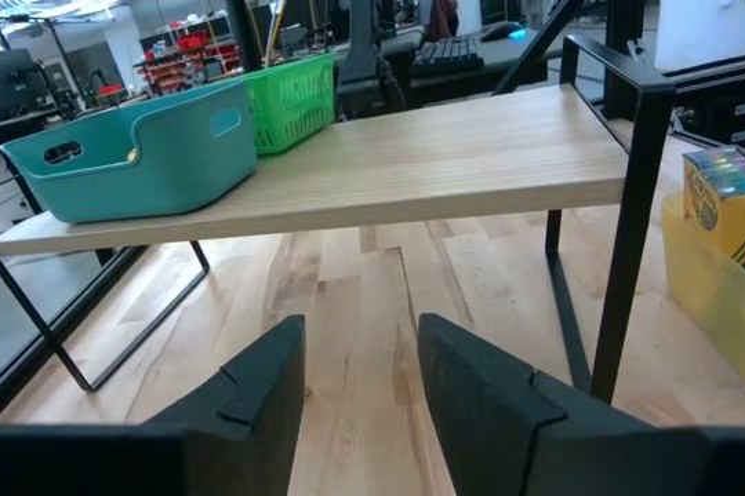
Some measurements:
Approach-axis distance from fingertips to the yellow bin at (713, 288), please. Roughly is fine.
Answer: Approximately 14 centimetres.
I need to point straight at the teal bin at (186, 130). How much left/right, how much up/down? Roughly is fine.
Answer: 9 centimetres left, then 3 centimetres up.
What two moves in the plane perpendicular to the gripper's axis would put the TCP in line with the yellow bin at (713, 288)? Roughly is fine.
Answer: 22 centimetres right, then 5 centimetres down.
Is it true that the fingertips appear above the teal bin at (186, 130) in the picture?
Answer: No.
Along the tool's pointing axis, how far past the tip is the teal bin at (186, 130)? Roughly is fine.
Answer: Approximately 16 centimetres.
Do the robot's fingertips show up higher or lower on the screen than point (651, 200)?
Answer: Lower.
